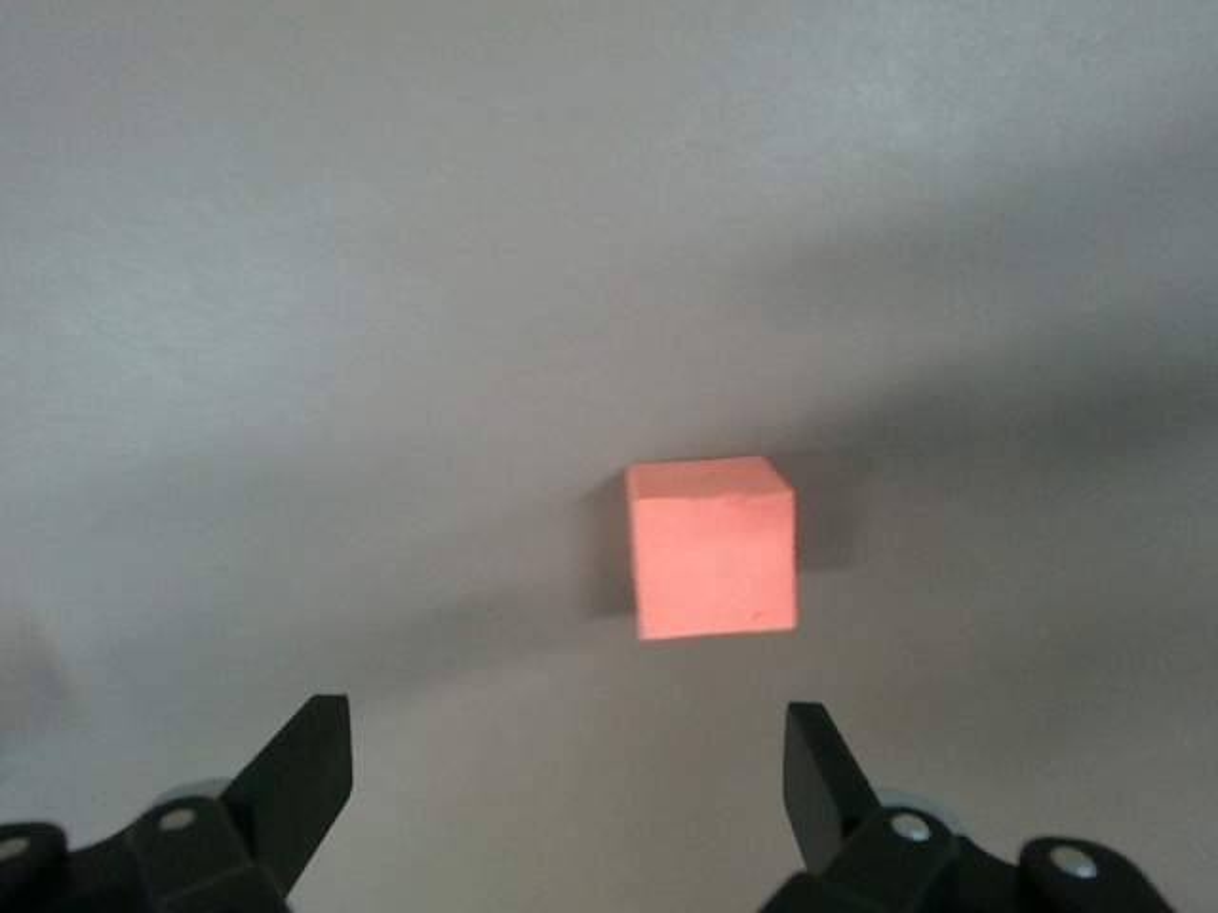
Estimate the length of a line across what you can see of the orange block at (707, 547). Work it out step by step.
True span ≈ 6.5 cm
Opposite edges: (631, 553), (797, 541)
Span in pixels = √((797 - 631)² + (553 - 541)²) = 166 px
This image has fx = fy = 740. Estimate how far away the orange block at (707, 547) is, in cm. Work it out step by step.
Depth = focal length × true span / span in pixels = 740 × 6.5 / 166 = 29.0 cm
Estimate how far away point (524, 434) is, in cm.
33.3
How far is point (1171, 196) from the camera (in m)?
0.309
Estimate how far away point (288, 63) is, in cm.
29.3
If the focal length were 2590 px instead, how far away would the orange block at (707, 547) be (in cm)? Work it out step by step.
Depth = focal length × true span / span in pixels = 2590 × 6.5 / 166 = 101.4 cm
